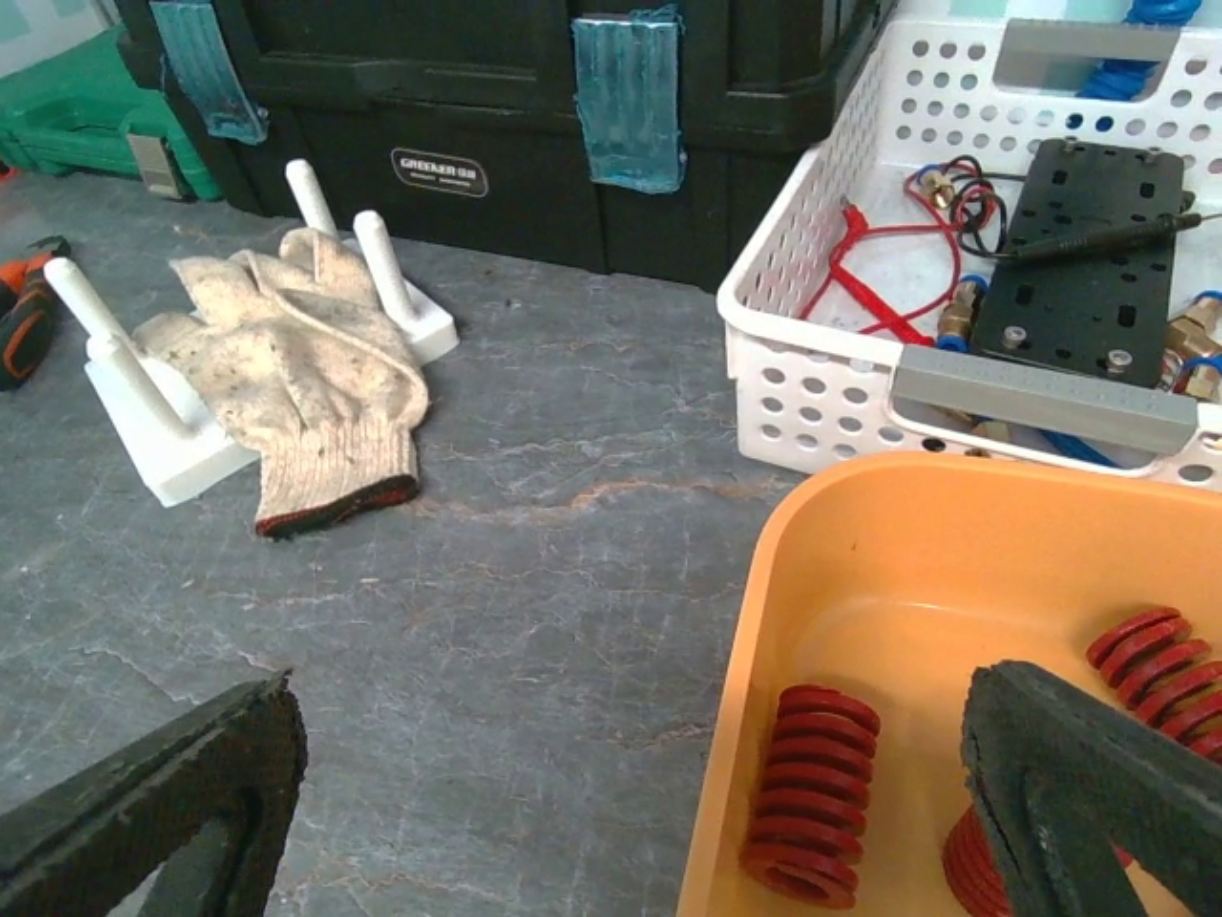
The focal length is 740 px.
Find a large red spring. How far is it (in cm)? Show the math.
Pixel: (808, 820)
Edge pixels: (761, 787), (868, 804)
Size in the image = √((868 − 761)² + (804 − 787)²) = 108 px
True size ≈ 2.9 cm
Distance from the camera = focal length × true size ÷ size in the image = 740 × 2.9 ÷ 108 = 19.9 cm
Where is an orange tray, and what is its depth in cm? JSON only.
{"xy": [905, 572], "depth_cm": 24.9}
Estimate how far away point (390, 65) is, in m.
0.353
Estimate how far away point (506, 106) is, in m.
0.340
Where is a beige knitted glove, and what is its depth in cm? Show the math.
Pixel: (298, 362)
Edge pixels: (217, 419), (395, 326)
Size in the image = √((395 − 217)² + (419 − 326)²) = 201 px
True size ≈ 9.0 cm
Distance from the camera = focal length × true size ÷ size in the image = 740 × 9.0 ÷ 201 = 33.1 cm
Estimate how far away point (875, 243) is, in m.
0.401
